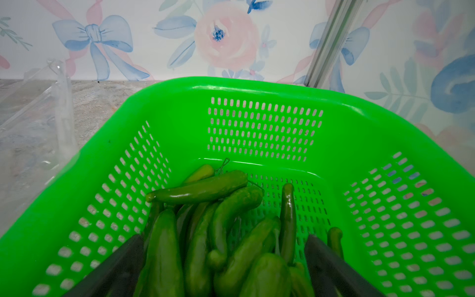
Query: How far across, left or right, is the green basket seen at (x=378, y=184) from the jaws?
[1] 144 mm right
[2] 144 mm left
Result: [1]
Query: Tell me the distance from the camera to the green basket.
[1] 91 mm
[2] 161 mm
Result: [2]
